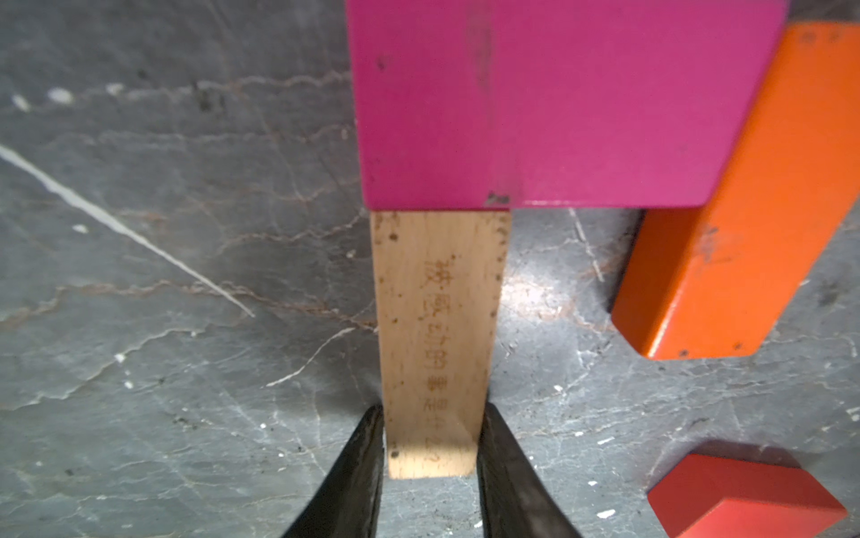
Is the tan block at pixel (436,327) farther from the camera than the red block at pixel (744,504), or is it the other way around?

The red block is further.

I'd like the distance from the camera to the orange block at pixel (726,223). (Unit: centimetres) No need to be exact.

I'd estimate 5 centimetres.

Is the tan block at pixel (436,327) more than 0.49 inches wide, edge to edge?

yes

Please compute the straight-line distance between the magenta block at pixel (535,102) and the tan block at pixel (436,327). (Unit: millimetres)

It's about 41 millimetres.

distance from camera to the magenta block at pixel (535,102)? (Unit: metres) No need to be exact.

It's 0.04 metres away.

